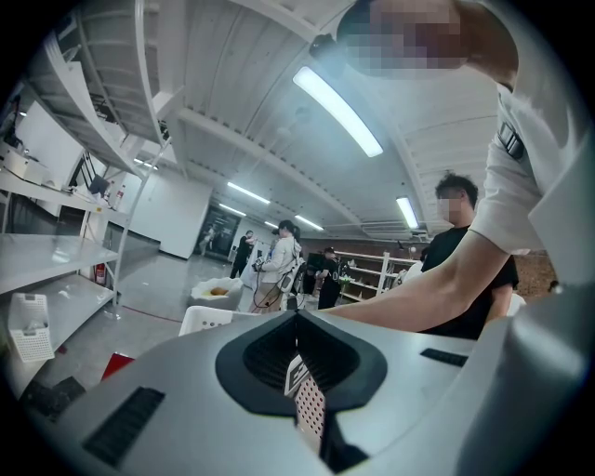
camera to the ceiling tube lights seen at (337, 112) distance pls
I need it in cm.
It's roughly 108.2 cm from the lens.

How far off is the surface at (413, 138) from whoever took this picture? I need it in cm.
I'd estimate 127.2 cm.

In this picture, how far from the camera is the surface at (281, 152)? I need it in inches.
It's roughly 96.5 in from the lens.

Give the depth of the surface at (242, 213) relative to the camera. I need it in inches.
About 206.5 in from the camera.

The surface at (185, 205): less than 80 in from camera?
No.

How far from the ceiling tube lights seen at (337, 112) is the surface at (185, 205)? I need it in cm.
Close to 555.6 cm.

